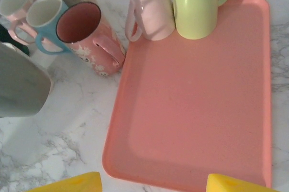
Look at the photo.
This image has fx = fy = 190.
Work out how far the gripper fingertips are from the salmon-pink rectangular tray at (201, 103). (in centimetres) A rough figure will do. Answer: 26
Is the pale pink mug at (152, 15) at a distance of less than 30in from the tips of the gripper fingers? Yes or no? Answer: Yes.
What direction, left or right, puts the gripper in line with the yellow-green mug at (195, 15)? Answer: right
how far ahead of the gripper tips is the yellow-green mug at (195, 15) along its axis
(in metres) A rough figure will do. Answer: 0.29
